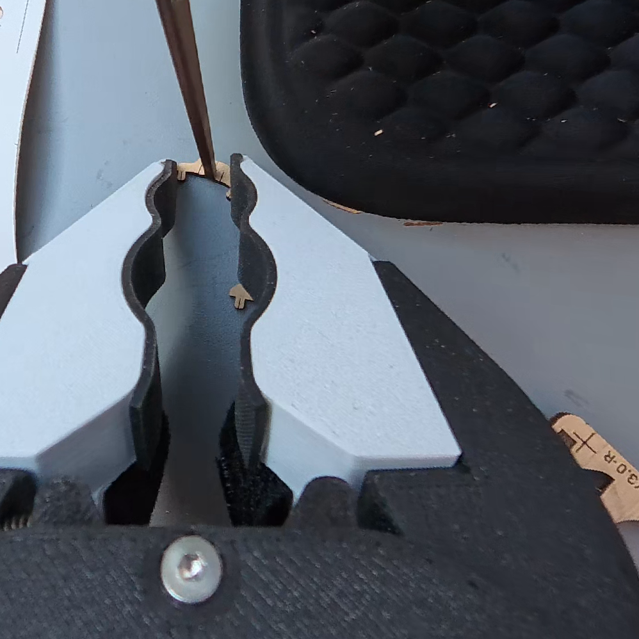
Of the surface at <541, 426> and the surface at <452, 245>, nearest the camera position is the surface at <541, 426>.
Along the camera's viewing axis, the surface at <527, 15> is 5.7 inches out.
Seen from the camera, the surface at <63, 317> lies at a depth of 3.1 inches.
The image puts the surface at <470, 36> at a depth of 5.6 inches.
